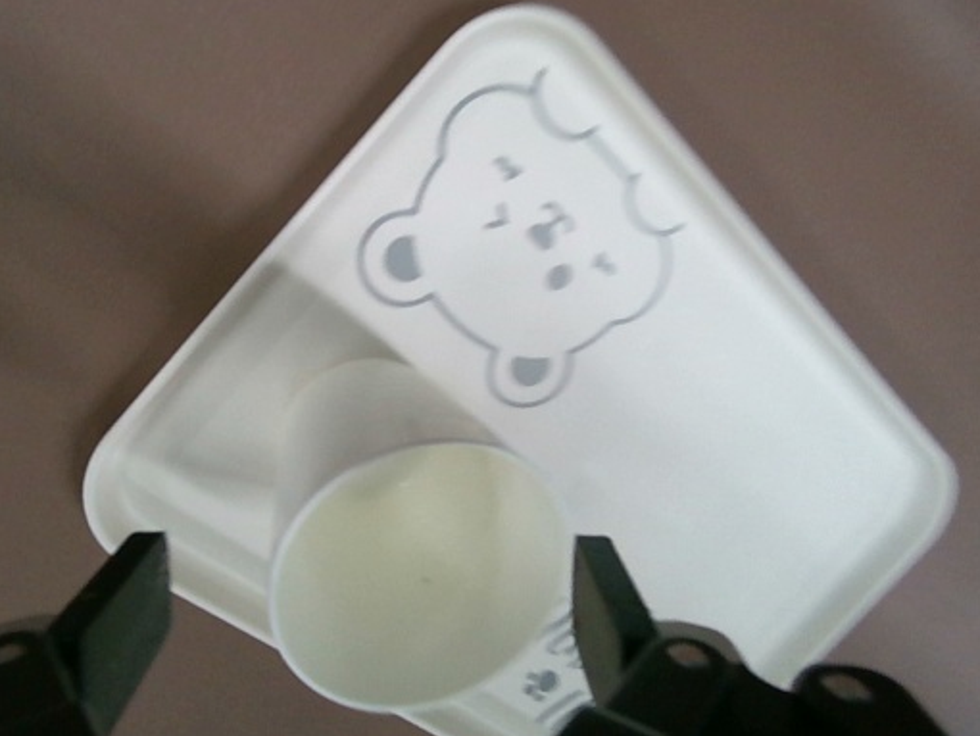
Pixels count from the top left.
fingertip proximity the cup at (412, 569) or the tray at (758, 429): the cup
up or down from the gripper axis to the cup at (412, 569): down
